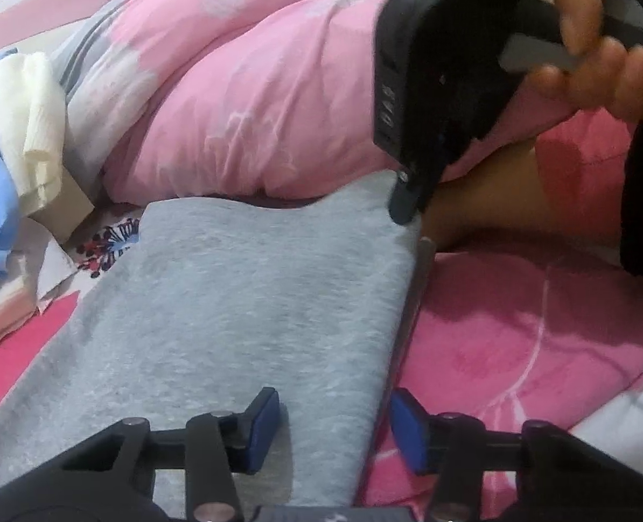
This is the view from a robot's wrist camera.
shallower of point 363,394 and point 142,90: point 363,394
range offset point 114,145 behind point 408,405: 0.254 m
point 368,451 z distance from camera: 0.145 m
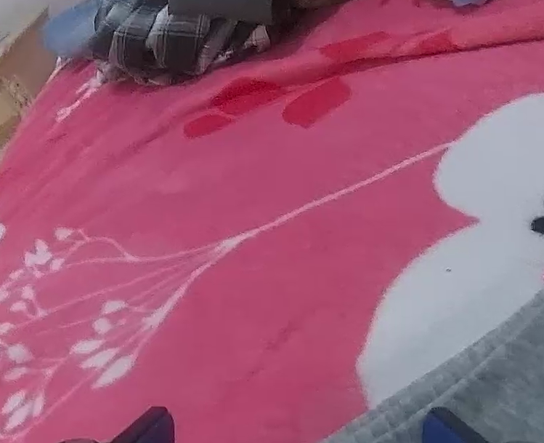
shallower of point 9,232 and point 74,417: point 74,417
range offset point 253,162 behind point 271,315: 0.094 m
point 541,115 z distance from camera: 0.229 m
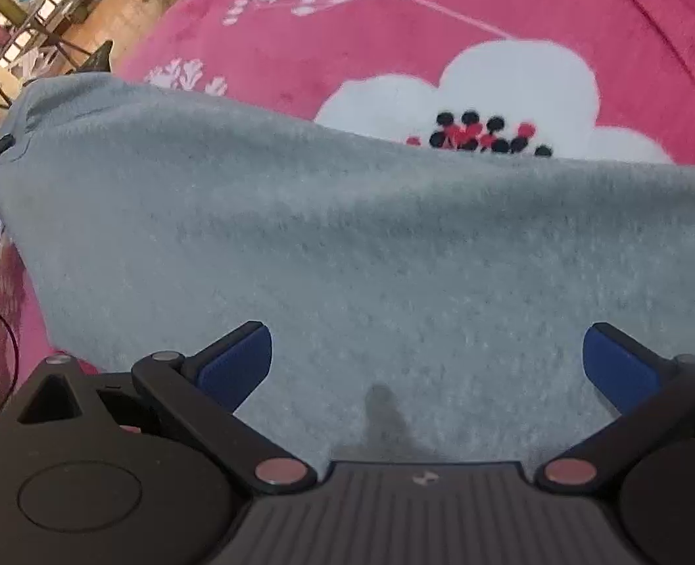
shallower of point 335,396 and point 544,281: point 544,281
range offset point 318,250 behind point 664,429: 0.193 m
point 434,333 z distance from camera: 0.217 m
